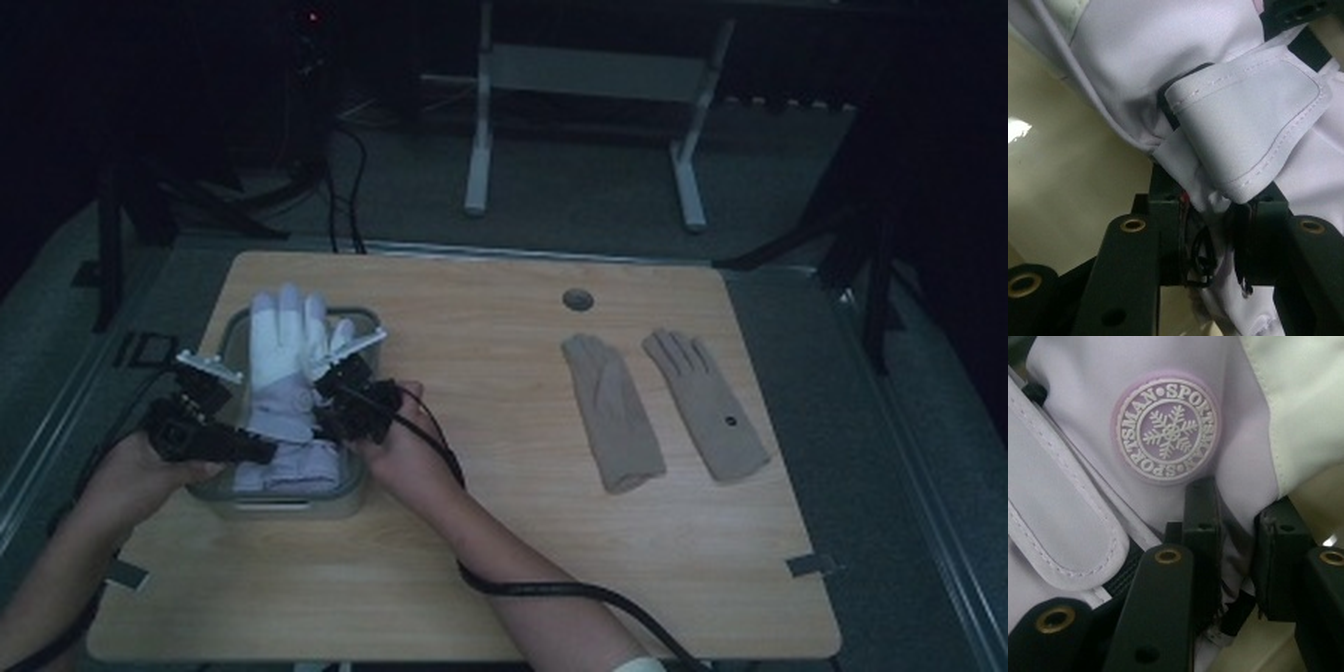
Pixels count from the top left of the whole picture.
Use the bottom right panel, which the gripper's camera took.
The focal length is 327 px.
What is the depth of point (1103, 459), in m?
0.08
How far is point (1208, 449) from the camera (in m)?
0.08
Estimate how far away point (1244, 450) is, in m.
0.08
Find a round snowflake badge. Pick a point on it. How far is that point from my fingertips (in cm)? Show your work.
Where the fingertips would meet: pixel (1225, 510), depth: about 11.2 cm
Round snowflake badge: pixel (1164, 428), depth: about 7.9 cm
Ahead = object depth - fingertip depth = 7.9 - 11.2 = -3.3 cm
Right of the fingertips: about -1.7 cm
Down from the fingertips: about -2.2 cm
Total distance = sqrt(ahead^2 + right^2 + down^2) = sqrt((-3.3)^2 + (-1.7)^2 + (-2.2)^2) = 4.3 cm
